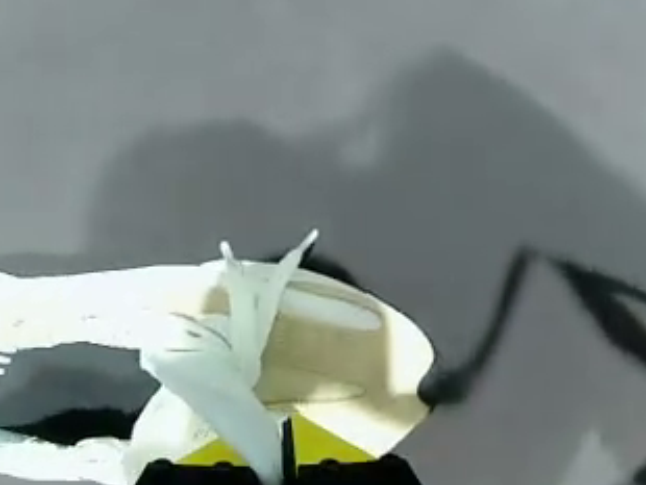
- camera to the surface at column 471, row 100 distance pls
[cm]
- 24.0 cm
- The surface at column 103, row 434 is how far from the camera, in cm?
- 17.9 cm
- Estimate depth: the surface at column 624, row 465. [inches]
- 9.5 in
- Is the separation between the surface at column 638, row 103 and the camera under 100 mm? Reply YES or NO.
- NO
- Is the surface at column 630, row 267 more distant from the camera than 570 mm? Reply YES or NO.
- NO
